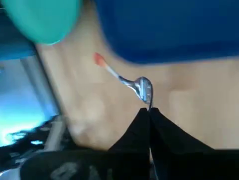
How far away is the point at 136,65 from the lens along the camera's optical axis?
11.60 inches

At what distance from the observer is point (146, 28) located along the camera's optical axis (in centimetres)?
25.6

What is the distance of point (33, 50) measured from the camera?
1.416ft

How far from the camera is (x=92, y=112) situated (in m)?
0.413

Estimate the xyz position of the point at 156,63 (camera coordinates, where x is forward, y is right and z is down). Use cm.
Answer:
(26.2, 6.2, -4.4)

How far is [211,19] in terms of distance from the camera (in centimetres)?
20.3

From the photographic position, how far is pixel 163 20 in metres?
0.237

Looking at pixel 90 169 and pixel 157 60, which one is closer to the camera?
pixel 90 169

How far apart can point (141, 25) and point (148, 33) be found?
0.017 m

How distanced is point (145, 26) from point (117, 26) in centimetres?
5.0

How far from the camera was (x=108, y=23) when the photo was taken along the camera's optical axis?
0.925 ft

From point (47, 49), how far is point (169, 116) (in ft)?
1.097

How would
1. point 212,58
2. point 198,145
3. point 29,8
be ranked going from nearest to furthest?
point 198,145 < point 212,58 < point 29,8

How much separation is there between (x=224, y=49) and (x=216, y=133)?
13.9 centimetres

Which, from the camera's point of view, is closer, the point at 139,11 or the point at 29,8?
the point at 139,11

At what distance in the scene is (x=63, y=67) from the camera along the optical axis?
40.7cm

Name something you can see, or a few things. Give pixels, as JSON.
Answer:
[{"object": "fork", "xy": [121, 77]}]

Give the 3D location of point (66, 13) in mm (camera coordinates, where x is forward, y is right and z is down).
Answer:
(300, -96, -140)
